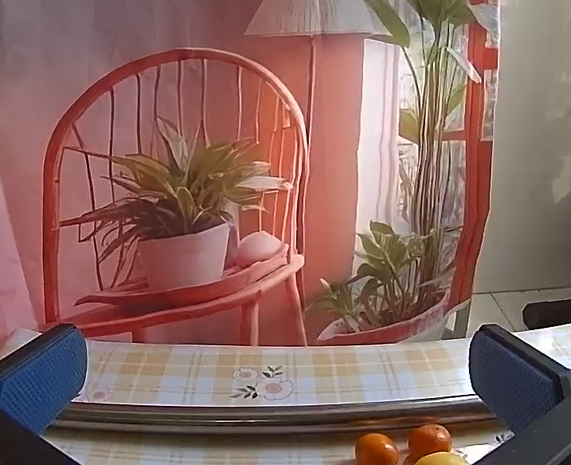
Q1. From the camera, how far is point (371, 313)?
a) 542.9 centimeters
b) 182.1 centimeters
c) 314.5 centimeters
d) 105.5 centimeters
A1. d

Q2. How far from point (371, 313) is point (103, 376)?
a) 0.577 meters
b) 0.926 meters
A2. a

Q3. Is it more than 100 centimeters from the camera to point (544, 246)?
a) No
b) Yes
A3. b

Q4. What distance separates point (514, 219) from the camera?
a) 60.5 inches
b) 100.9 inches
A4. a

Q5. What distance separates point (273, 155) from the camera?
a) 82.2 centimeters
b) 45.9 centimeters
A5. a

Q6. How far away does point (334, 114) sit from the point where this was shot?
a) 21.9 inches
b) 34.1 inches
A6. b

